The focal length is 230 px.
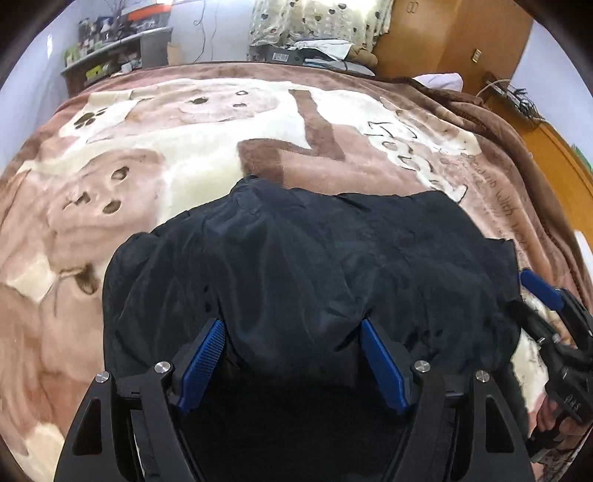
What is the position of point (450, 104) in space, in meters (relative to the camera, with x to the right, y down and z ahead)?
(0.590, -0.589, 0.563)

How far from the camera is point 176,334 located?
11.4 centimetres

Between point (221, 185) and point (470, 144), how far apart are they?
2.376 feet

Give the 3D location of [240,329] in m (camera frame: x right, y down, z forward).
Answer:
(-0.028, 0.036, 0.116)

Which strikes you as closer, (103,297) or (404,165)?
(103,297)

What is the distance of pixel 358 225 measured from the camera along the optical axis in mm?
192

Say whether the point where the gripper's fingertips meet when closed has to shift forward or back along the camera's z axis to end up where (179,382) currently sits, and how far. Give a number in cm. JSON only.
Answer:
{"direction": "back", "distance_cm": 6.7}

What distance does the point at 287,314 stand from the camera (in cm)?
12.1

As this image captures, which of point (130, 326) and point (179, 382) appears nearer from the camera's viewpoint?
point (179, 382)

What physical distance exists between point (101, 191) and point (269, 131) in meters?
0.313

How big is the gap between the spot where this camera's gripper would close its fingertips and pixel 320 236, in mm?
65

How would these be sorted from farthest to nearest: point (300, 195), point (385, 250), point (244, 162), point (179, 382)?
point (244, 162), point (300, 195), point (385, 250), point (179, 382)

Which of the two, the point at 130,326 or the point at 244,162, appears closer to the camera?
the point at 130,326

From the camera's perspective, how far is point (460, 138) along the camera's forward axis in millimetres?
515

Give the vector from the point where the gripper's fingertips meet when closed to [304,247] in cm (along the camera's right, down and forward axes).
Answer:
(0.7, -4.4, 2.0)

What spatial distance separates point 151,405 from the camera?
49 millimetres

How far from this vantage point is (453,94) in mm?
548

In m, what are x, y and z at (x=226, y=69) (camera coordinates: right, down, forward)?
(-0.235, -0.663, 0.568)

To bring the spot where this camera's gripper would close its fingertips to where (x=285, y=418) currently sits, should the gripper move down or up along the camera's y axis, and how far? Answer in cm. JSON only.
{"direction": "down", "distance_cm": 4.7}

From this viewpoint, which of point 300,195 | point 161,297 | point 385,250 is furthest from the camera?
point 300,195

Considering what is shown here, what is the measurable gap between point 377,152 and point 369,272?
1.192 ft

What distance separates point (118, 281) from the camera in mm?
136

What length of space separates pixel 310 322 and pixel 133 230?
24.8cm

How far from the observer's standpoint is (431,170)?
0.407m

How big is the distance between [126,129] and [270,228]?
0.479m

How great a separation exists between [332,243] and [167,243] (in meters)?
0.118

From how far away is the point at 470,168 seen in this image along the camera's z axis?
461 mm
